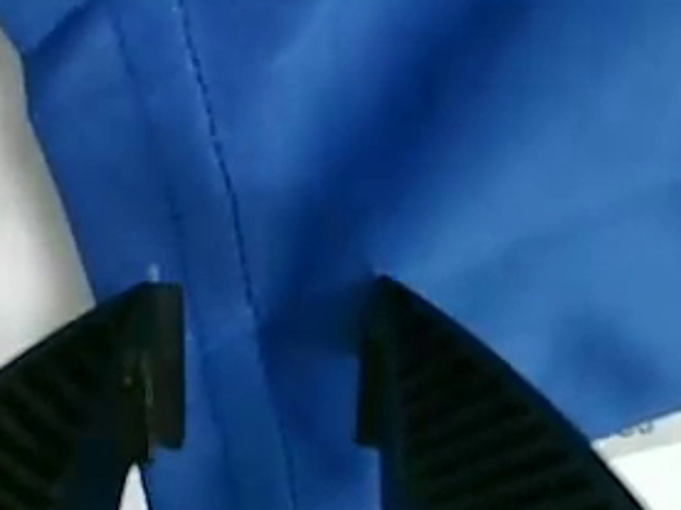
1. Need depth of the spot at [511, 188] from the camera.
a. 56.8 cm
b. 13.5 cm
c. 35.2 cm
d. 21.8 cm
b.
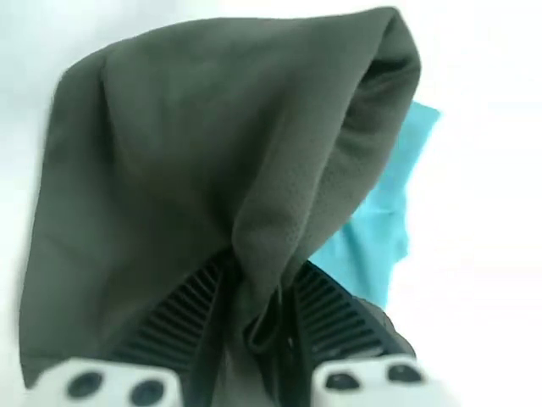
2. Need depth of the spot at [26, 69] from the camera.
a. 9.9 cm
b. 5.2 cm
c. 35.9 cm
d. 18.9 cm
d.
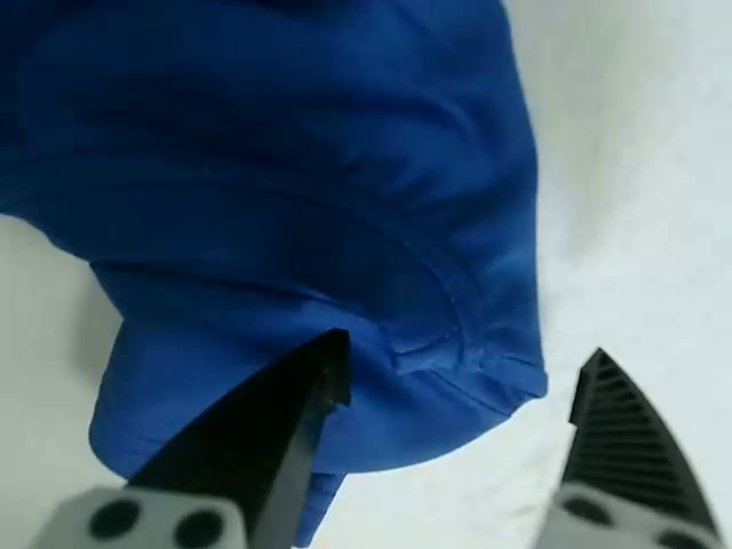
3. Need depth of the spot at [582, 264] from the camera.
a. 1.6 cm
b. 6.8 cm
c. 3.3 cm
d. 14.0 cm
d.
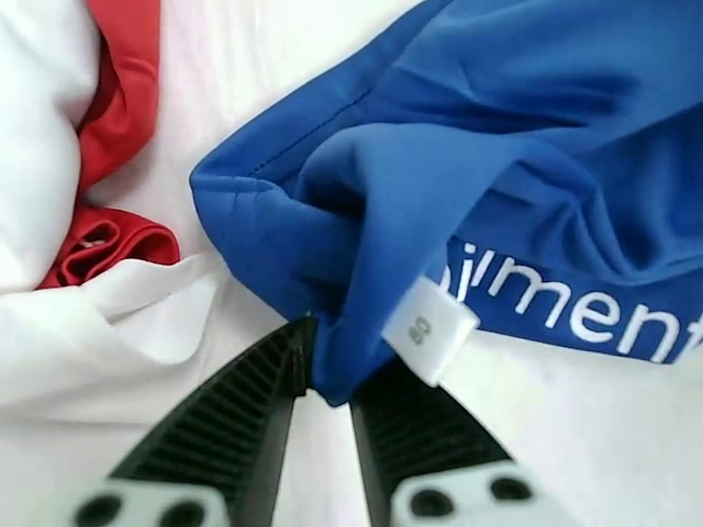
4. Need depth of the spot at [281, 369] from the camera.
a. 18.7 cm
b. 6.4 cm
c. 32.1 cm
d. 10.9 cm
d.
